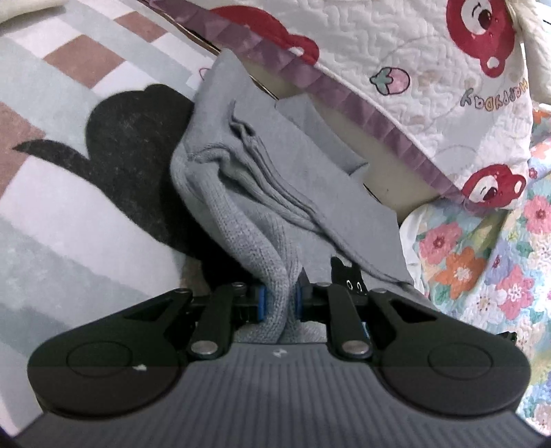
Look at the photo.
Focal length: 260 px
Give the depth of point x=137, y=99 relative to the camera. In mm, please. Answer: Maybe 196 mm.
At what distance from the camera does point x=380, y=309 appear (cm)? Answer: Its depth is about 8.0 cm.
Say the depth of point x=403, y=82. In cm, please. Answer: The depth is 39.4 cm.
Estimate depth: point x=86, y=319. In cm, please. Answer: That's 10.4 cm.
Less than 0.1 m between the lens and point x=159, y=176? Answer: No
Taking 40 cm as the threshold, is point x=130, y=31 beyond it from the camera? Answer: No
